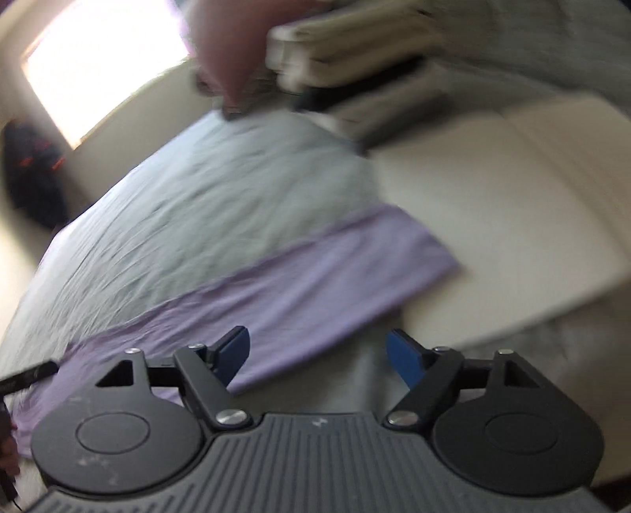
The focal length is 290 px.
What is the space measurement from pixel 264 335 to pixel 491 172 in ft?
0.728

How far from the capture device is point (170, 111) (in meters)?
2.066

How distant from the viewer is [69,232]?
4.132 feet

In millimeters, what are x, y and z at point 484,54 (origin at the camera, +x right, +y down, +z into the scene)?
(276, -342, 334)

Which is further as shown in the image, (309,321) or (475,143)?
(475,143)

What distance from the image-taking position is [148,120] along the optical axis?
2.045 meters

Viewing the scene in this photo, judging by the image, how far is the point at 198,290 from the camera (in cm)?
27.9

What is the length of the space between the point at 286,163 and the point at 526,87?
36.4cm

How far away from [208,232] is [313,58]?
247 mm

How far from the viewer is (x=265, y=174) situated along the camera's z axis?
411 millimetres

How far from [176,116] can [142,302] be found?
8.006 feet

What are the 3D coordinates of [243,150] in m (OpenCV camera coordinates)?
(-0.145, -0.218, 0.536)

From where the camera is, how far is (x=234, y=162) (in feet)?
1.687

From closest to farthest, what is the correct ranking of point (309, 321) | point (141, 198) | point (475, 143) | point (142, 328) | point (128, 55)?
point (309, 321) < point (475, 143) < point (142, 328) < point (141, 198) < point (128, 55)

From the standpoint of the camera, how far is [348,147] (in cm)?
36.3

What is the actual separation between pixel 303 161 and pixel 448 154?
20.7cm

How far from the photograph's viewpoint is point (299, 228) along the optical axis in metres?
0.276

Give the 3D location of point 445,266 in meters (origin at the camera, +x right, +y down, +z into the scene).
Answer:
(0.080, 0.003, 0.173)

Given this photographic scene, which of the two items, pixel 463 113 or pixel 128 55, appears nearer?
pixel 463 113

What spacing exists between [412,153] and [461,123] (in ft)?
0.246

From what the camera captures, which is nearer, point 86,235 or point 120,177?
point 86,235

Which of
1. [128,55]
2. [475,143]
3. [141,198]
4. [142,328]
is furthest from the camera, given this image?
[128,55]

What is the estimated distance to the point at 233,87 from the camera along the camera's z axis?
0.707 metres
